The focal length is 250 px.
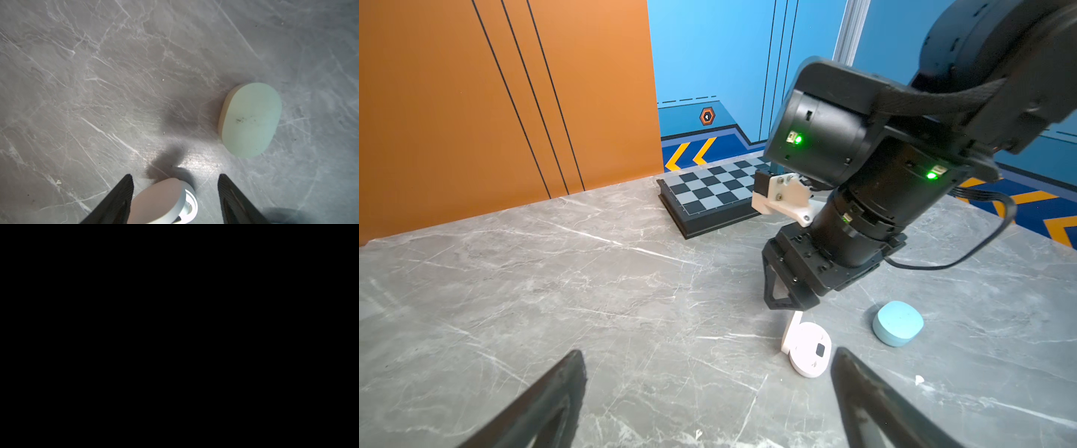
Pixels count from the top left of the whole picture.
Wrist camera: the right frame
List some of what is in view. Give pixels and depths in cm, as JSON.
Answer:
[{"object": "closed blue case", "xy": [898, 322], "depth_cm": 30.5}]

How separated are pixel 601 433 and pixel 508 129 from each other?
51.2 cm

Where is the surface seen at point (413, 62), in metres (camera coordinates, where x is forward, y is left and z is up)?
(0.386, 0.454, 0.227)

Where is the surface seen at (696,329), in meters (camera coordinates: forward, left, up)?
(0.321, 0.015, -0.133)

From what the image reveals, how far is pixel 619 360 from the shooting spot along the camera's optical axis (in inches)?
11.46

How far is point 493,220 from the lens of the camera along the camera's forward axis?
19.32 inches

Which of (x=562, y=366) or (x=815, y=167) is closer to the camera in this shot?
(x=562, y=366)

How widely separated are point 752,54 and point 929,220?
1.769ft

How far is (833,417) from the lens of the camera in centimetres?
25.2

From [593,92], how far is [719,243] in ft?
1.28

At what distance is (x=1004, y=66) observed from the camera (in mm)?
117

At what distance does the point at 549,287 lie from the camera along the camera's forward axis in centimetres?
37.1

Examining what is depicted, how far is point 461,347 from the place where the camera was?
30.0cm

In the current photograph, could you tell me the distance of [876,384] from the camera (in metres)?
0.08

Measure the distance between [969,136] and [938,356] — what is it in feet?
0.96

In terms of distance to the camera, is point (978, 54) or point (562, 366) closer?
point (562, 366)

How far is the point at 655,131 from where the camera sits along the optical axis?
62.1 centimetres

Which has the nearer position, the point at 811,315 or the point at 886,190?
the point at 886,190
